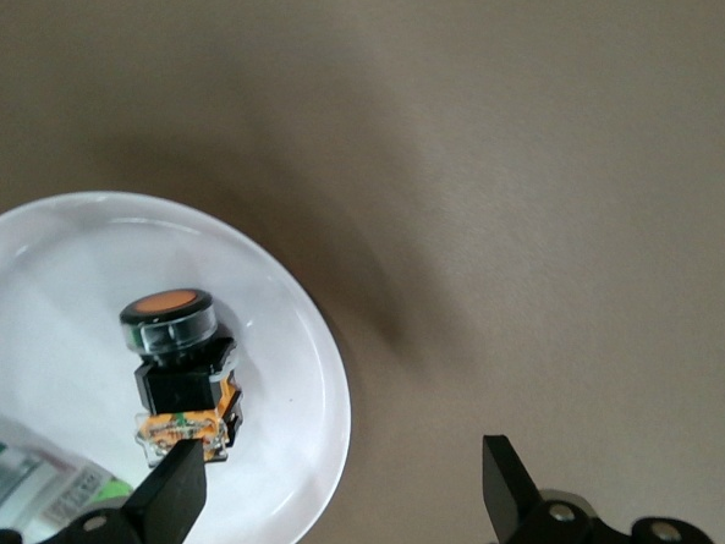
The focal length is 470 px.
Question: Which of the plate located at x=292, y=380 and the spot at x=499, y=64 is at the greater distance from the camera?
Answer: The plate located at x=292, y=380

Question: i need the depth for the spot at x=583, y=419
No need to be exact.
Answer: Approx. 22 cm

Question: Do you think the spot at x=651, y=467 or the spot at x=516, y=73 is closer to the camera?
Answer: The spot at x=516, y=73

Question: In the actual world, the plate located at x=292, y=380 is how far from the spot at x=199, y=347? No need to be exact.
Answer: Approx. 5 cm

